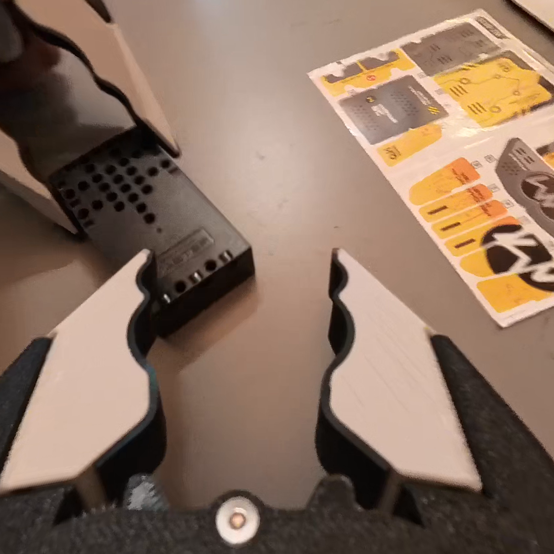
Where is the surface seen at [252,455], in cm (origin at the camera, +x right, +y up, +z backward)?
(-1.1, -7.4, -14.8)

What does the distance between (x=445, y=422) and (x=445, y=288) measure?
11.8 cm

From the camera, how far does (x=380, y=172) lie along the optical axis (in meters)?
0.21

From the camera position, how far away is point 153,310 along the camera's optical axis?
0.15 meters

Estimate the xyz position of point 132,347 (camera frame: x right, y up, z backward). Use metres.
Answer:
(-0.036, -0.017, -0.086)

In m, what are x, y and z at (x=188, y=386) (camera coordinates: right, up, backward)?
(-0.041, -0.050, -0.160)

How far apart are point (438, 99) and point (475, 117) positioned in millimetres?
24

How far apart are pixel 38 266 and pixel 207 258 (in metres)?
0.10

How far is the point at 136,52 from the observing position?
0.880ft

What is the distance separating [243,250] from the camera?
0.534 feet

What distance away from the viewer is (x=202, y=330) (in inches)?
6.78

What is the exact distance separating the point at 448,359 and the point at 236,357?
0.10 meters

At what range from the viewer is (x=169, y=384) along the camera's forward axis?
0.16 m

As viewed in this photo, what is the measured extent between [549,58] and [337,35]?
0.13m

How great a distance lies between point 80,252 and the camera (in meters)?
0.19

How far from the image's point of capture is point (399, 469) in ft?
0.21

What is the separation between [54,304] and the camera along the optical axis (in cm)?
18.0
